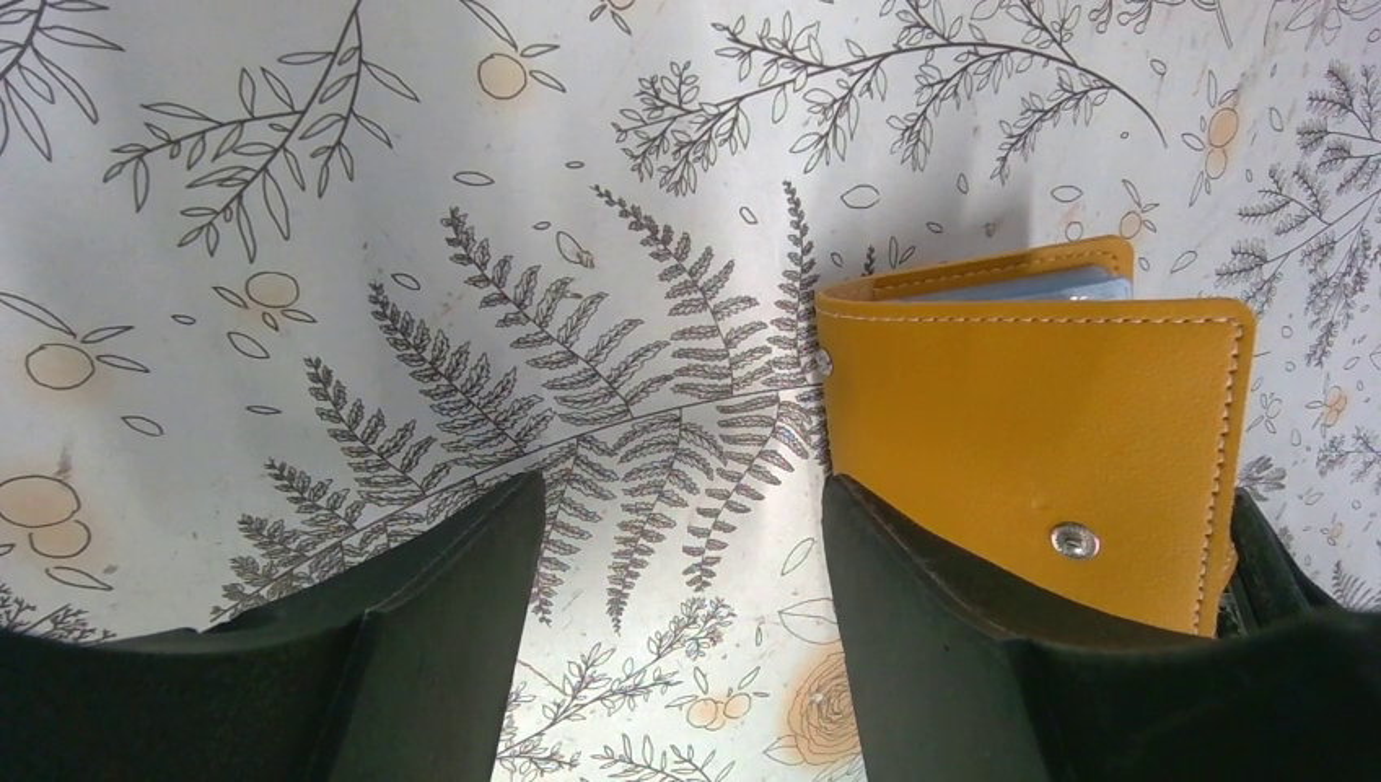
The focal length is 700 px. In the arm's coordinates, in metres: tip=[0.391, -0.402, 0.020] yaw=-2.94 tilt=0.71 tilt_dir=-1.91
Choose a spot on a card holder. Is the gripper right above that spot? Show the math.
Card holder: at (1038, 416)
Going straight down, the gripper lands at: (659, 463)
Offset right in the picture: about 0.057 m
Offset up in the picture: about 0.020 m
Picture right, in the arm's axes = (cos(yaw), sin(yaw)) = (cos(-2.94), sin(-2.94)) = (-0.980, -0.200)
Picture up, in the arm's axes = (-sin(yaw), cos(yaw)) = (0.200, -0.980)
Move = offset right * picture right + offset up * picture up = 0.057 * (-0.980, -0.200) + 0.020 * (0.200, -0.980) = (-0.052, -0.031) m
New position = tip + move = (0.391, -0.402) + (-0.052, -0.031) = (0.339, -0.433) m
Distance to move = sqrt((-0.052)^2 + (-0.031)^2) = 0.061 m
Lined up (within 0.02 m)? 0.061 >= 0.02, so no
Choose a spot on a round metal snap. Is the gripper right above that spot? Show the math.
Round metal snap: at (1077, 541)
Going straight down, the gripper lands at: (659, 463)
Offset right in the picture: about 0.066 m
Offset up in the picture: about -0.005 m
Picture right, in the arm's axes = (cos(yaw), sin(yaw)) = (cos(-2.94), sin(-2.94)) = (-0.980, -0.200)
Picture up, in the arm's axes = (-sin(yaw), cos(yaw)) = (0.200, -0.980)
Move = offset right * picture right + offset up * picture up = 0.066 * (-0.980, -0.200) + (-0.005) * (0.200, -0.980) = (-0.066, -0.008) m
New position = tip + move = (0.391, -0.402) + (-0.066, -0.008) = (0.325, -0.410) m
Distance to move = sqrt((-0.066)^2 + (-0.008)^2) = 0.066 m
Lined up (within 0.02 m)? 0.066 >= 0.02, so no
